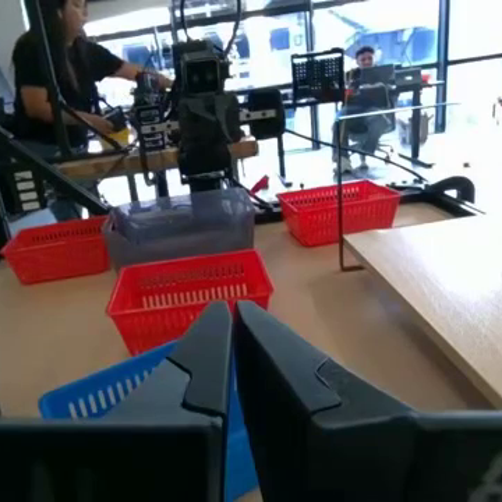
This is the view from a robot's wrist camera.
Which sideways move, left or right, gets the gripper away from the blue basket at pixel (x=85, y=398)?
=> Right
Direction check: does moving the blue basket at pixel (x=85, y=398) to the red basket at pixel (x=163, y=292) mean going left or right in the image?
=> Right
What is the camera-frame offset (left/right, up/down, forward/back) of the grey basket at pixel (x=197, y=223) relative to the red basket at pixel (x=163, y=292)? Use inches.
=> Right: 1.4 inches / up: 3.1 inches / forward: 1.8 inches
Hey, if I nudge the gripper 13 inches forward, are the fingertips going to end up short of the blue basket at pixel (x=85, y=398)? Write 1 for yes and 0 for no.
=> 0
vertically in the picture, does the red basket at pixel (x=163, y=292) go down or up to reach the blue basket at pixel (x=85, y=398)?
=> Down
